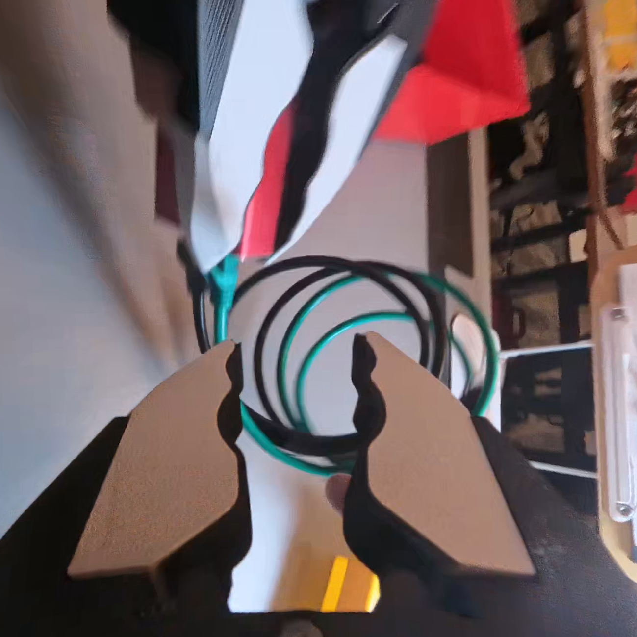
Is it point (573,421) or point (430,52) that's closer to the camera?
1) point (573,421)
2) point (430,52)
2) point (430,52)

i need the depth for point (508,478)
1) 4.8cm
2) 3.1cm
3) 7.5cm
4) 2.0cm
3) 7.5cm

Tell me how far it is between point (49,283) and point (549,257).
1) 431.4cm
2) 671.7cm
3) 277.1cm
1) 431.4cm

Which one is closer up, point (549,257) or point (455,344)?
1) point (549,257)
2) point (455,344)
2) point (455,344)

